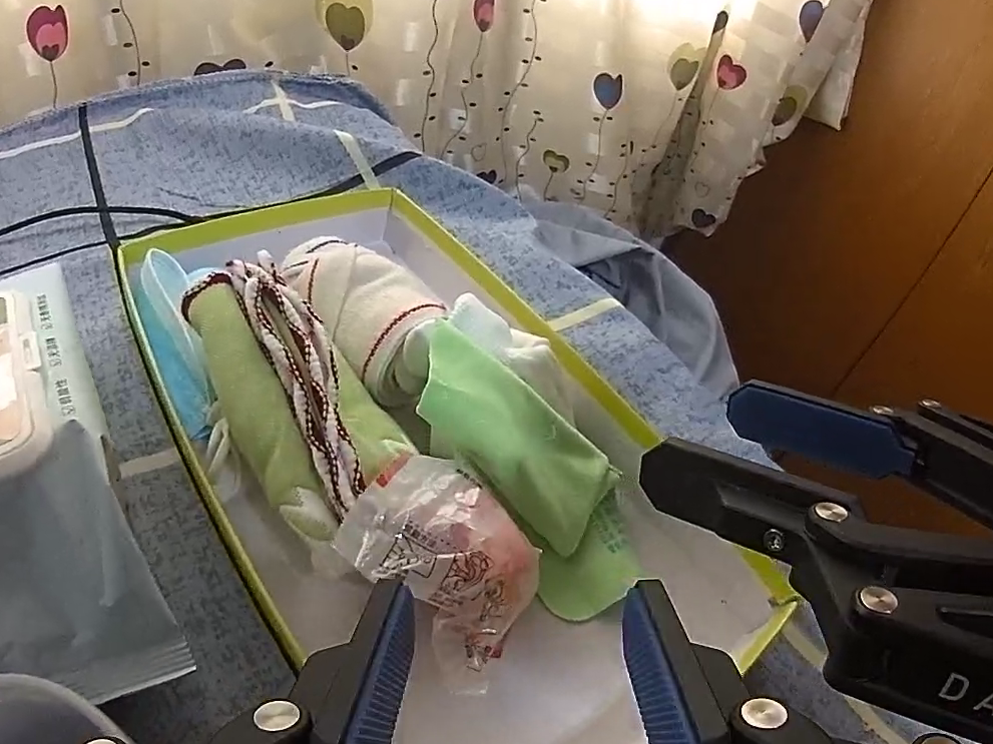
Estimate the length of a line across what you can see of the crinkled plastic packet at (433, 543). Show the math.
Physical size ≈ 6.0 cm
Endpoints: (376, 479), (509, 629)
Size in pixels = √((509 - 376)² + (629 - 479)²) = 200 px
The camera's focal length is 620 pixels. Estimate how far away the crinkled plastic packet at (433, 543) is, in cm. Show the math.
Distance = focal length × physical size / size in pixels = 620 × 6.0 / 200 = 18.6 cm
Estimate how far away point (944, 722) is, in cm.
7.9
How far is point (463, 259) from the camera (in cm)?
28.9
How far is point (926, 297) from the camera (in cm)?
72.9
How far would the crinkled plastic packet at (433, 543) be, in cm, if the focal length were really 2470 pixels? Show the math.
Distance = focal length × physical size / size in pixels = 2470 × 6.0 / 200 = 74.1 cm
